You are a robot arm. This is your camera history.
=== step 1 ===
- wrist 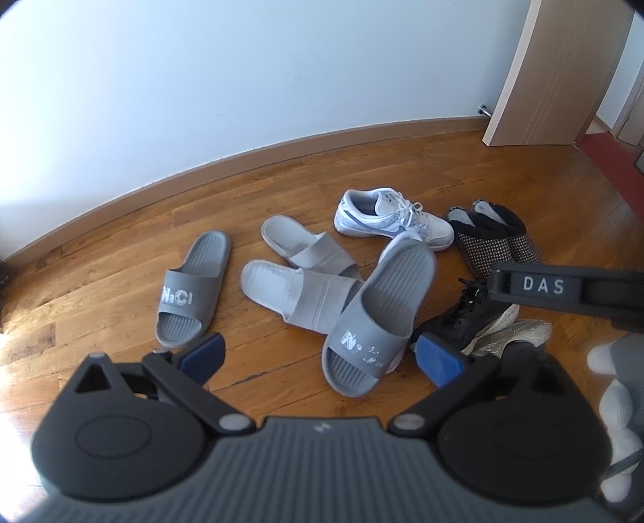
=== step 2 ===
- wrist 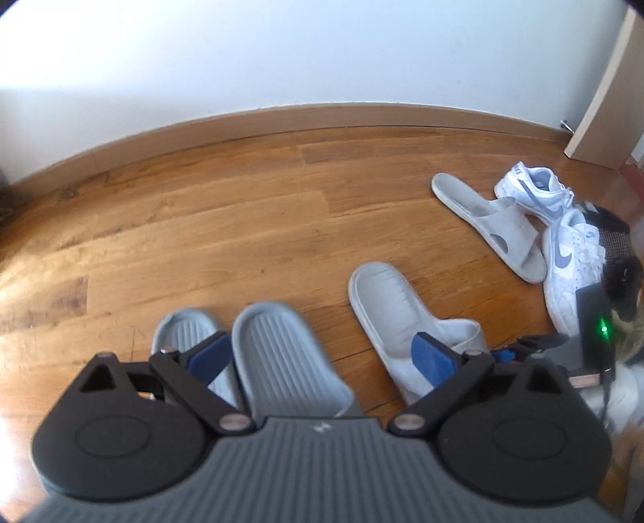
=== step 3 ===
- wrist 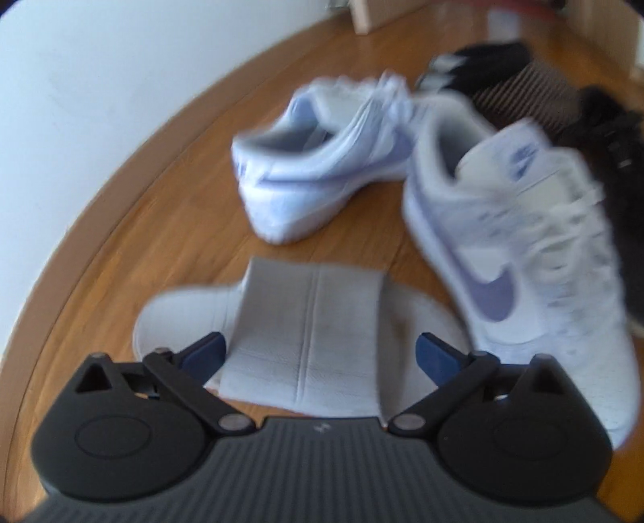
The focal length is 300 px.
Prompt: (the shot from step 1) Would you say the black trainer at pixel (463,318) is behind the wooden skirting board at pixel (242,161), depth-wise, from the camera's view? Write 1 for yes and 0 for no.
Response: 0

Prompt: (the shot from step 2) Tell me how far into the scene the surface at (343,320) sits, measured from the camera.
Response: 12.5 inches

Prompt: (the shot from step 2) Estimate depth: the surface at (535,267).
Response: 14.8 inches

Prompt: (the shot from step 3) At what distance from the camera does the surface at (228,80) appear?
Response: 15.3 inches

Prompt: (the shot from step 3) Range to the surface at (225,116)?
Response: 15.8 inches

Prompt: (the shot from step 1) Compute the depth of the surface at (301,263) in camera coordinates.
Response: 19.2 inches

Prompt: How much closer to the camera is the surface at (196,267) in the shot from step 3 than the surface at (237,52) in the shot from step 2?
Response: 4.4 inches

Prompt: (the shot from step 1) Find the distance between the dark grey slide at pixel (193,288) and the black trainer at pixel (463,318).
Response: 17.0 inches

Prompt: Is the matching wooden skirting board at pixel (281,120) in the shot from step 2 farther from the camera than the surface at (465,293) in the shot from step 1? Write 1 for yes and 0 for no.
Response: 1

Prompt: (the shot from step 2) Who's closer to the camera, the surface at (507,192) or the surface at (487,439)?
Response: The surface at (487,439)

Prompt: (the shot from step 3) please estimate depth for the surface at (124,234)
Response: 12.2 inches

